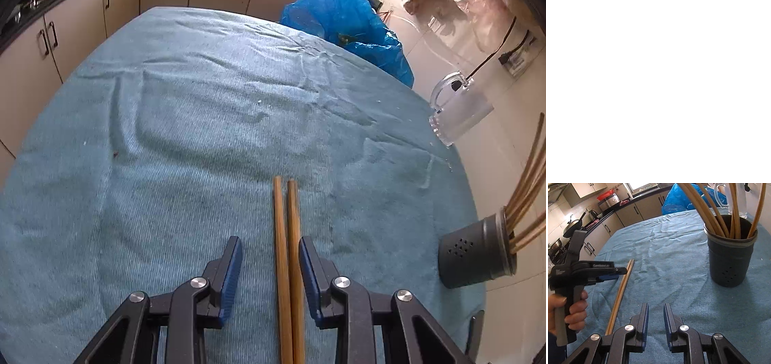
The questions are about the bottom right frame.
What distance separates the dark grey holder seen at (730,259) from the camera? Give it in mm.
126 millimetres

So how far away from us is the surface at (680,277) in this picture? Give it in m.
0.221 metres

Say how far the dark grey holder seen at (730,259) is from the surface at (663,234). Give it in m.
0.272 metres

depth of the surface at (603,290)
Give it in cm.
27.9 centimetres

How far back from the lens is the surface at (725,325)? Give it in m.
0.131 metres

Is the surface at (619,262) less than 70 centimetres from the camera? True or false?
True

